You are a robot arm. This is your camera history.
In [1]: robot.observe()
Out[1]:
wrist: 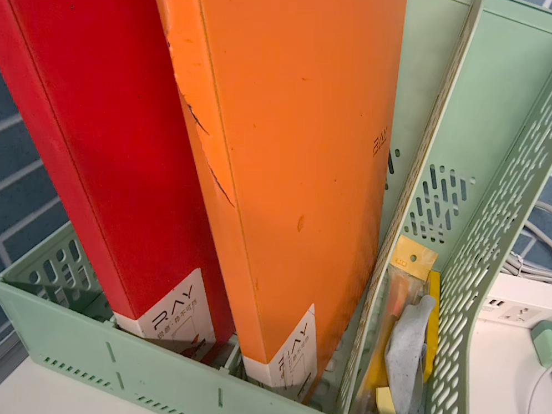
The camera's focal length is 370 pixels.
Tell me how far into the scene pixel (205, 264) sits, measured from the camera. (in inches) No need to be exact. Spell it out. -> Twelve inches
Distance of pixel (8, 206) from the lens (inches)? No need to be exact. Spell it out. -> Fourteen inches
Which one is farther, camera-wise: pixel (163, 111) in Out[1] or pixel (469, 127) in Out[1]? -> Pixel (469, 127) in Out[1]
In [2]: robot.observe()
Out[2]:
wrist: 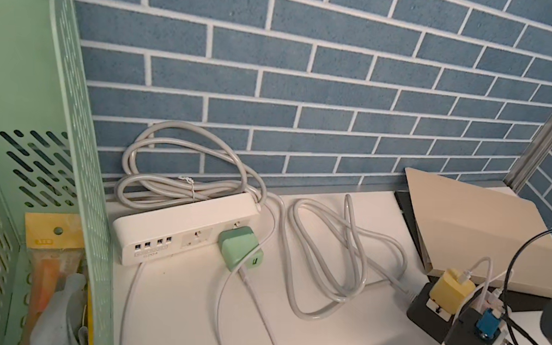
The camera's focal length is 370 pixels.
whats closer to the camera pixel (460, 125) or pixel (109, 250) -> Pixel (109, 250)
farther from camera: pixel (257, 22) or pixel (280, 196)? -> Pixel (280, 196)
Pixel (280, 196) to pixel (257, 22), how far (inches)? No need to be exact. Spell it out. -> Nine inches
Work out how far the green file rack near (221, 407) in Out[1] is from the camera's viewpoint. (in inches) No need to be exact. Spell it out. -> Ten inches
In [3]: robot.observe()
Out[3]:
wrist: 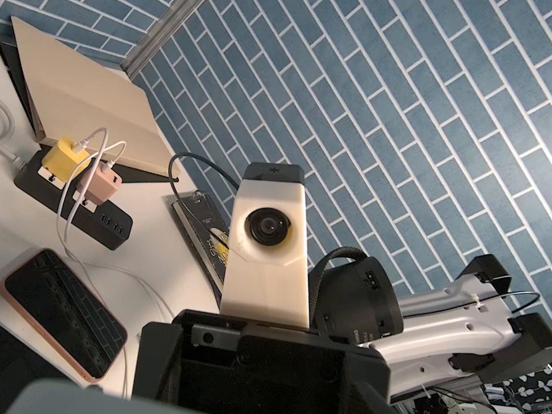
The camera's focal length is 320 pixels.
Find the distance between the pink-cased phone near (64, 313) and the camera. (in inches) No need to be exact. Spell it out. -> Thirteen inches
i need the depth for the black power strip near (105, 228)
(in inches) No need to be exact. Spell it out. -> Sixteen inches
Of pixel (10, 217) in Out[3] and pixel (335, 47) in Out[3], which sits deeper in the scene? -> Pixel (335, 47) in Out[3]
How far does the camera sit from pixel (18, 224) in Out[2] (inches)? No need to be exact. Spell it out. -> Seventeen inches
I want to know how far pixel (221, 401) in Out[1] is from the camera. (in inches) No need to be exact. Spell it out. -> Ten inches
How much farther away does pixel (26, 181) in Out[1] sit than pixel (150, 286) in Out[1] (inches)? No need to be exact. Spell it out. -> Five inches
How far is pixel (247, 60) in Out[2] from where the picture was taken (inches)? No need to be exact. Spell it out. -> Nineteen inches
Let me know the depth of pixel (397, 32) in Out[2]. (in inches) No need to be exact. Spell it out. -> Nineteen inches
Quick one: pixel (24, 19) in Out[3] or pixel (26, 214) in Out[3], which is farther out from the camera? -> Pixel (24, 19) in Out[3]
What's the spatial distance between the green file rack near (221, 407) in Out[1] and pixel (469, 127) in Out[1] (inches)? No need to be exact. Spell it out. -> Twelve inches
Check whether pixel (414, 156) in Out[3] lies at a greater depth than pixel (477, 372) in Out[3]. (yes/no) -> Yes
